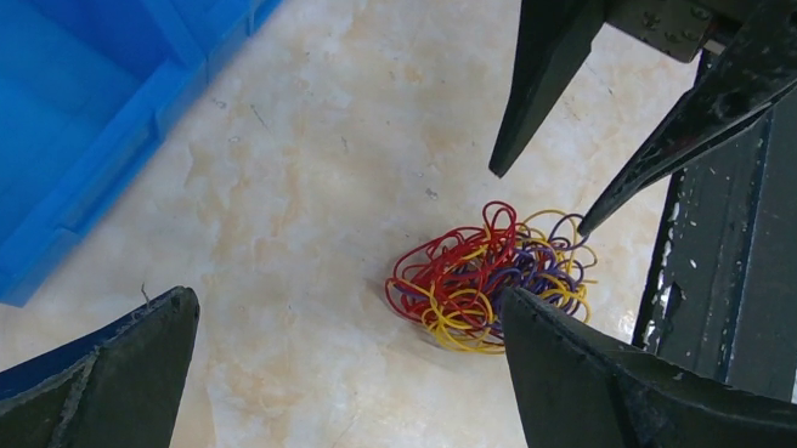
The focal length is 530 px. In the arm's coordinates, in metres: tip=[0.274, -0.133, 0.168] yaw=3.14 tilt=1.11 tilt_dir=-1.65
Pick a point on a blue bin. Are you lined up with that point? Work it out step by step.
Blue bin: pixel (18, 68)
Where the gripper would land if lowered straight down: (308, 333)
Error right in the image: about -0.170 m
Error up in the image: about 0.148 m
Image right, in the arm's axes = (cos(yaw), sin(yaw)) = (cos(3.14), sin(3.14)) = (-1.000, 0.002)
Image up, in the arm's axes = (-sin(yaw), cos(yaw)) = (-0.002, -1.000)
Move = error right * image right + error up * image up = -0.170 * (-1.000, 0.002) + 0.148 * (-0.002, -1.000) = (0.170, -0.148) m
Goal = tip + move = (0.274, -0.133) + (0.170, -0.148) = (0.444, -0.281) m
Length of the move = sqrt(0.170^2 + (-0.148)^2) = 0.225 m
Lined up (within 0.02 m)? 0.225 >= 0.02, so no
